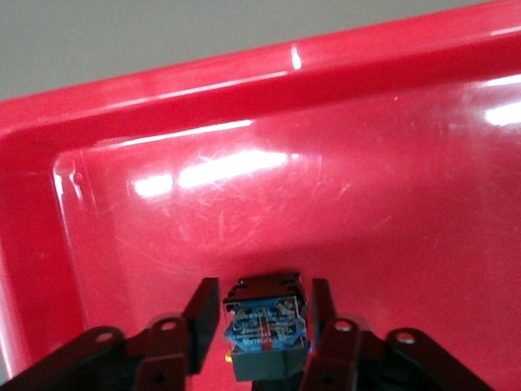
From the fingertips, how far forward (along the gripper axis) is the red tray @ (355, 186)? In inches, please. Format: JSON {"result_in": 0.3}
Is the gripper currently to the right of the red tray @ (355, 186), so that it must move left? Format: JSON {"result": false}
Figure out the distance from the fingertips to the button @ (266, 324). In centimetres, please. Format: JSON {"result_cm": 1.5}
